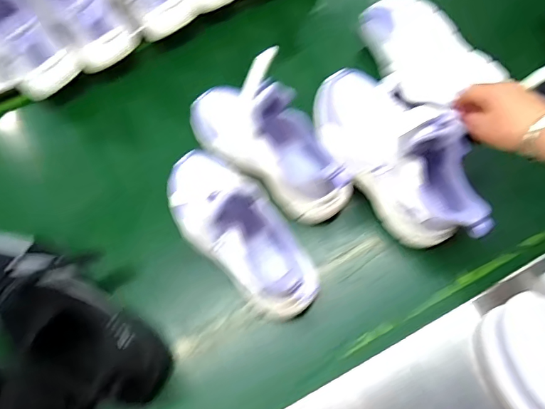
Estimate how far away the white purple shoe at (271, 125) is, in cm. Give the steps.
Edges: (254, 59), (337, 213)
Physical size across the line of sight: about 21.5 cm
Apparent size = sqrt((337 - 254)^2 + (213 - 59)^2) = 175 px
Focal length: about 420 px
Distance from the camera = focal length * physical size / apparent size = 420 * 21.5 / 175 = 51.6 cm
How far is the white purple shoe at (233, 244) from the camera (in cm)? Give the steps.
Edges: (175, 163), (312, 303)
Physical size across the line of sight: about 22.7 cm
Apparent size = sqrt((312 - 175)^2 + (303 - 163)^2) = 196 px
Distance from the camera = focal length * physical size / apparent size = 420 * 22.7 / 196 = 48.6 cm
